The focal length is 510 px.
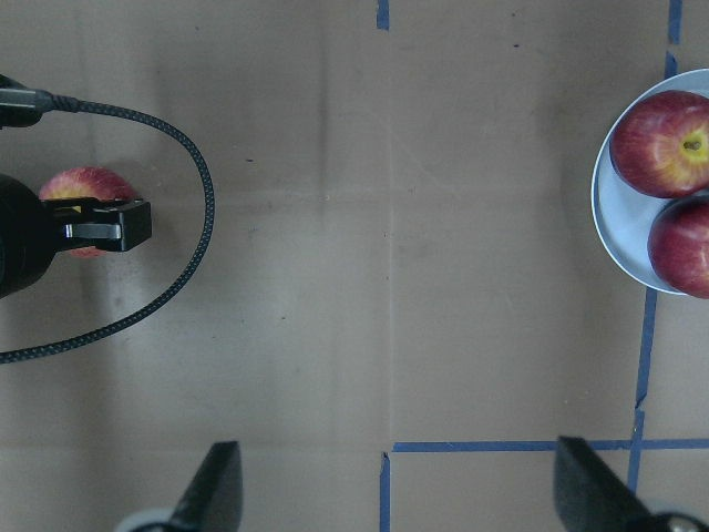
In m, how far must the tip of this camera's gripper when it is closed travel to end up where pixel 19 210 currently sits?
0.242

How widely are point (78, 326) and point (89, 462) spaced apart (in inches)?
5.37

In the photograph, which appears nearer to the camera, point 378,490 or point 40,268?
point 40,268

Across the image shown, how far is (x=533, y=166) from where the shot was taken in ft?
1.432

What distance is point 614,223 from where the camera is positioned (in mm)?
437

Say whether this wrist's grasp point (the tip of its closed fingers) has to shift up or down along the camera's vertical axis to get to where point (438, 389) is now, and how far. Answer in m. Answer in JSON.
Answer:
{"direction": "down", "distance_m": 0.055}

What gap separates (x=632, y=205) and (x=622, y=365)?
0.146 m

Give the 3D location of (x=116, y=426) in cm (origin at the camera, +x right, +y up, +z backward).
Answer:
(-22.6, -15.0, -48.5)

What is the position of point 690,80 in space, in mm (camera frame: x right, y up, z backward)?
(265, 148, -405)

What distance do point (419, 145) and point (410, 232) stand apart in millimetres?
74

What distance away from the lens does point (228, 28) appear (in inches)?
16.41

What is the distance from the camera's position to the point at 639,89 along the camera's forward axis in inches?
16.66

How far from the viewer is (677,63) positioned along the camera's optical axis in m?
0.419

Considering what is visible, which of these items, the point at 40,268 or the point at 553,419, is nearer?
the point at 40,268

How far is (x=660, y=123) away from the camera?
365 mm

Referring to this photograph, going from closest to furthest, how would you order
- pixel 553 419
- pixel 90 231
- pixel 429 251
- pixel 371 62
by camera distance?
1. pixel 90 231
2. pixel 371 62
3. pixel 429 251
4. pixel 553 419

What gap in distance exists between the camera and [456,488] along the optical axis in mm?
496

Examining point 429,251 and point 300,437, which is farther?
point 300,437

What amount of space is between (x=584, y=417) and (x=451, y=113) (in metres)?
0.305

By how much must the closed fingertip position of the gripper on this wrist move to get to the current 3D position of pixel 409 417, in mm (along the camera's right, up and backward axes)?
(38, -82, -322)

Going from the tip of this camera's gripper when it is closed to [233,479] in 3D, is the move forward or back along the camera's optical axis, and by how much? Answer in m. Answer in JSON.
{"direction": "back", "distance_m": 0.022}

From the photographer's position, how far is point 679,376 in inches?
18.56

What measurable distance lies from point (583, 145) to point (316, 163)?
8.89 inches

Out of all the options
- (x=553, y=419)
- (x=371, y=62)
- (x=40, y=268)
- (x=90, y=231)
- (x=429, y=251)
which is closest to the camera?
(x=40, y=268)

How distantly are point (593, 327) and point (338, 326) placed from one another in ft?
0.754

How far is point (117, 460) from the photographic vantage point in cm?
49.2

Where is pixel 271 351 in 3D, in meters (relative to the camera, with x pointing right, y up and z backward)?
(-0.077, -0.077, -0.471)
